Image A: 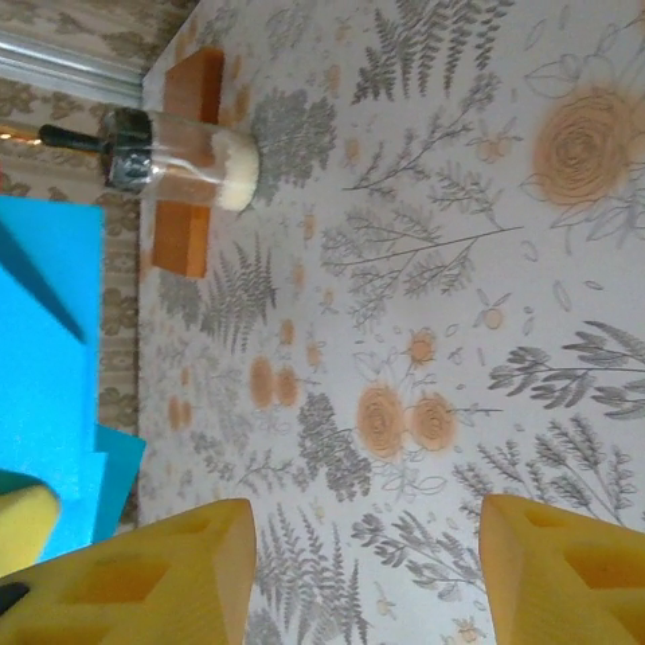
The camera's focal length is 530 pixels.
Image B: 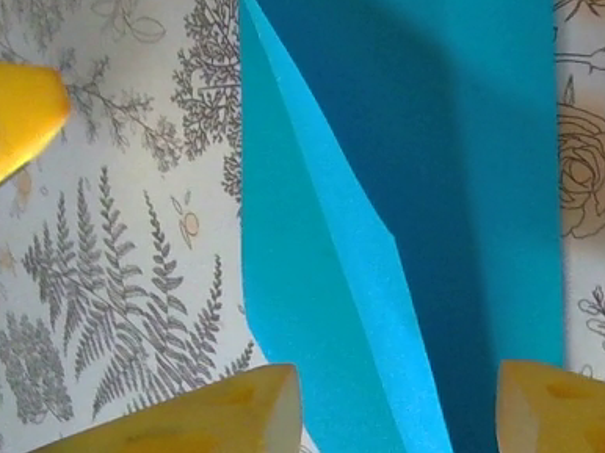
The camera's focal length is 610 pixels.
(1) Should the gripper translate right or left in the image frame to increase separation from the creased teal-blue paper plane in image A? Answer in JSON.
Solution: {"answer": "right"}
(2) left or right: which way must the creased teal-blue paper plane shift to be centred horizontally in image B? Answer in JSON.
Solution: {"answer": "left"}
